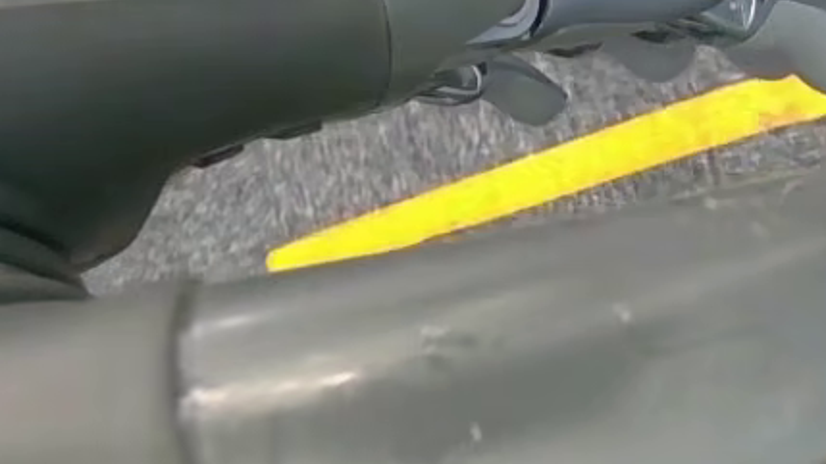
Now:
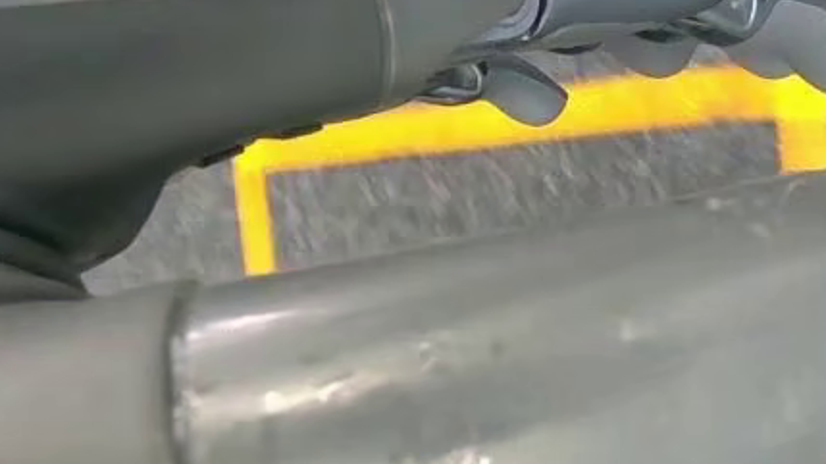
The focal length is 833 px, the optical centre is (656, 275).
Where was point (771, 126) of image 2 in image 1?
out of view
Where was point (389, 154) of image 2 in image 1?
[438, 235]
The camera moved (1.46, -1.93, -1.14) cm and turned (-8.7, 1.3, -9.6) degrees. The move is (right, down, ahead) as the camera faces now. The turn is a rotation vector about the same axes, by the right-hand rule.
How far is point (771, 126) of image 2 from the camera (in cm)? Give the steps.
Same point in image 1: out of view, so can't triangulate
Estimated depth ≈ 17.8 cm
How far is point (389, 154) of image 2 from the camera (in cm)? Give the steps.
Same point in image 1: (438, 235)
Lens distortion: small
With the camera's turn undone = (438, 235) rotated by (8.7, -1.3, 9.6) degrees = (433, 67)
Parallax in y = 67 - 154 = -87 px
Pixels from centre = 67 - 275 = -208 px
Depth = (focal length * move down - pixels from centre * move ahead) / parallax = (833 * (-1.93) - (-208) * (-1.14)) / (-87) = (-1607.69 - 237.12) / (-87) = -1844.81 / (-87) = 21.2 cm
